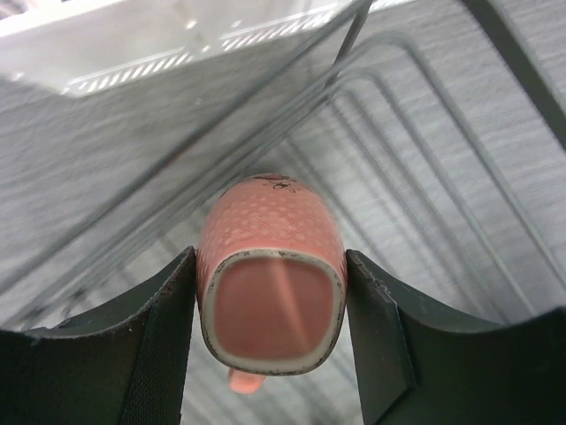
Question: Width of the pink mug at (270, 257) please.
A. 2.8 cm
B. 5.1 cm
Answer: B

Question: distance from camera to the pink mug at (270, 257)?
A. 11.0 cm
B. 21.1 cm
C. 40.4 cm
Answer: A

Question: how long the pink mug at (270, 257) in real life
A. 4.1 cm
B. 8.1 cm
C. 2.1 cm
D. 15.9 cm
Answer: B

